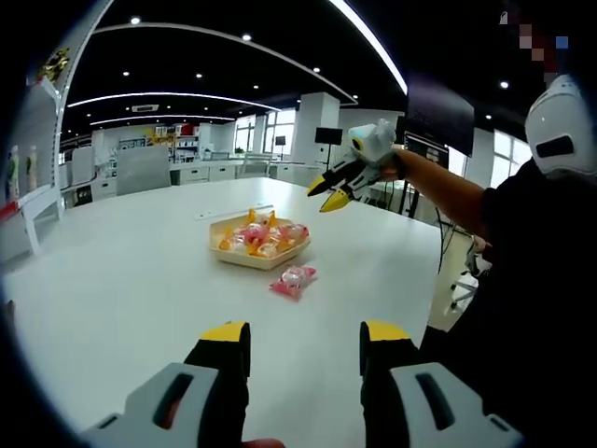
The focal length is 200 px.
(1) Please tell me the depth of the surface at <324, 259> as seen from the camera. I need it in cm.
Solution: 39cm.
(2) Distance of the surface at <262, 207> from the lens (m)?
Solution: 0.67m.
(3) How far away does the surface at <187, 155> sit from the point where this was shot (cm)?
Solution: 530cm.
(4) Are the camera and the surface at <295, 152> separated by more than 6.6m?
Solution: No.
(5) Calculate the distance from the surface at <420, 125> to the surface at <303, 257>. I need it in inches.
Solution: 33in.
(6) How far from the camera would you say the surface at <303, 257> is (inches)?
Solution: 15in.
